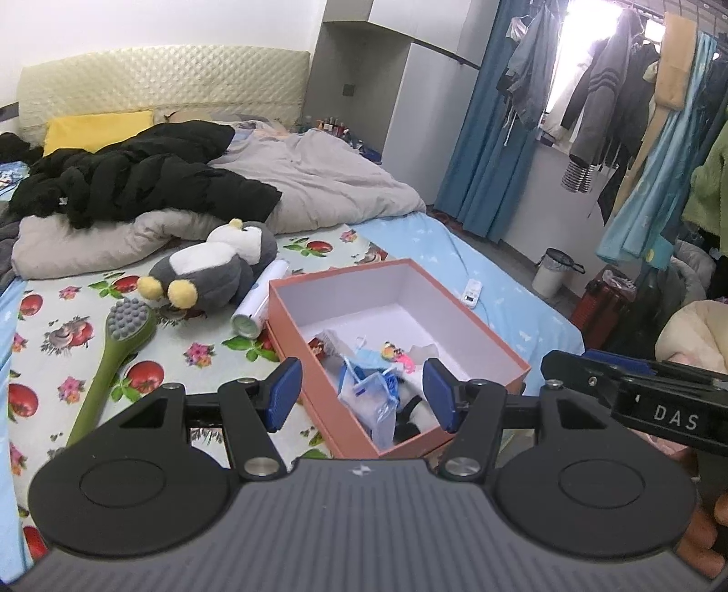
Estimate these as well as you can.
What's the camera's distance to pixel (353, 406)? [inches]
Around 14.7 in.
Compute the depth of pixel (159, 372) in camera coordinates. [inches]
That's 18.7 in.
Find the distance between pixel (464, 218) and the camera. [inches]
About 101.2 in from the camera.
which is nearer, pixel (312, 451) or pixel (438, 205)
Pixel (312, 451), by the look of it.
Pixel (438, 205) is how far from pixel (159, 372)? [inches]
It comes to 102.0 in.
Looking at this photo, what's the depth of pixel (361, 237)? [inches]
I'd estimate 36.6 in.
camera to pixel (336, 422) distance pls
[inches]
The camera is 15.9 in from pixel (336, 422).
